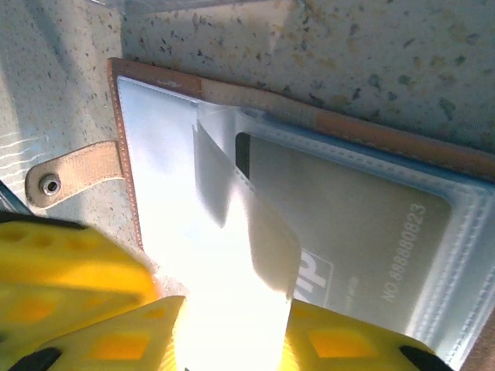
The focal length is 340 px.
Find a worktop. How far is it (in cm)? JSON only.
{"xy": [332, 48], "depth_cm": 7.7}
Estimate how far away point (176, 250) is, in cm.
16.5
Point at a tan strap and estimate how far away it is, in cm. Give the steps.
Pixel: (87, 168)
Endpoints: (25, 193), (118, 156)
Size in the image = √((118 - 25)² + (193 - 156)²) = 100 px
Actual size ≈ 4.4 cm
Depth = focal length · actual size / size in the image = 340 · 4.4 / 100 = 15.0 cm
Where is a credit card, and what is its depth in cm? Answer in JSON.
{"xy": [349, 227], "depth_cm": 8.4}
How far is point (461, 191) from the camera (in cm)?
6.3
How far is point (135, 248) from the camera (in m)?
0.22
